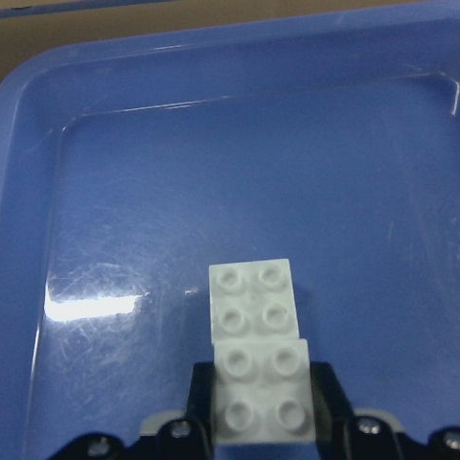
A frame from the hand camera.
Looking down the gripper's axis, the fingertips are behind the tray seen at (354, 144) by 7.8 centimeters.
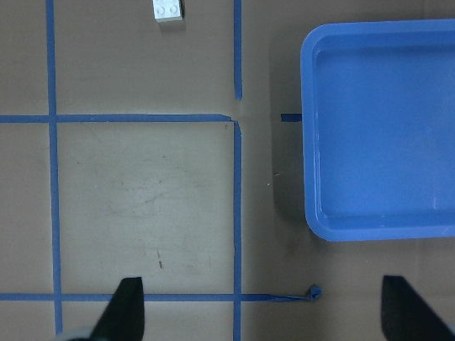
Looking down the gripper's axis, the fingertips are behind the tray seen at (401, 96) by 35.6 centimeters.
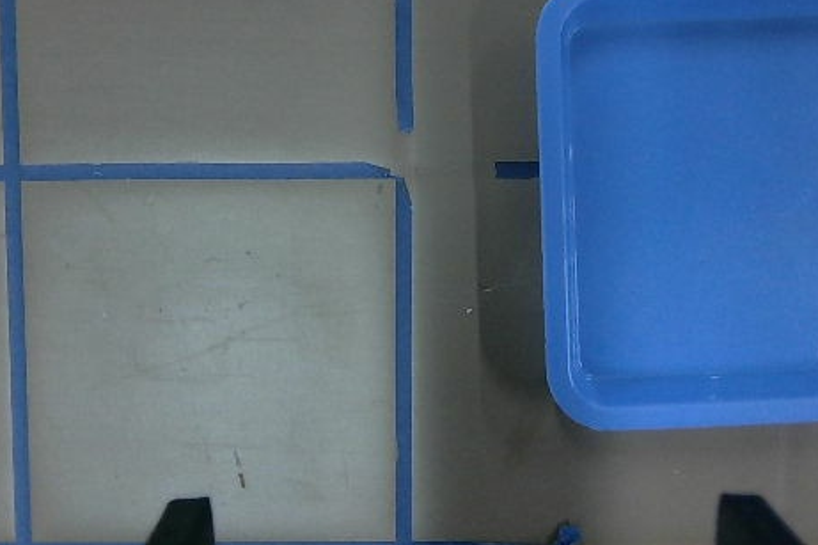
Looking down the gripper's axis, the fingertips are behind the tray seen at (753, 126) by 35.6 centimeters.
